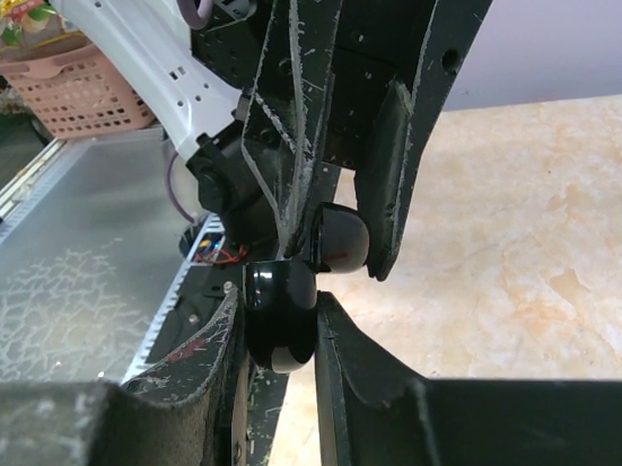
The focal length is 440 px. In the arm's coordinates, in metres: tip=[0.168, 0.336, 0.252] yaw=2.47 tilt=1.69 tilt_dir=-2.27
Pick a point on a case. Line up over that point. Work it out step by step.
Case: pixel (279, 311)
Going straight down, the gripper lands at: (290, 301)
Error right in the picture ≈ 0.004 m
Error up in the picture ≈ -0.025 m
Picture right, in the arm's axes = (cos(yaw), sin(yaw)) = (cos(2.47), sin(2.47)) = (-0.783, 0.622)
Picture up, in the arm's axes = (-sin(yaw), cos(yaw)) = (-0.622, -0.783)
Move = error right × picture right + error up × picture up = 0.004 × (-0.783, 0.622) + (-0.025) × (-0.622, -0.783) = (0.012, 0.022) m
Target = tip + move = (0.168, 0.336) + (0.012, 0.022) = (0.180, 0.358) m
Length of the move = √(0.012² + 0.022²) = 0.025 m
Lined up already (within 0.02 m)? 0.025 ≥ 0.02, so no
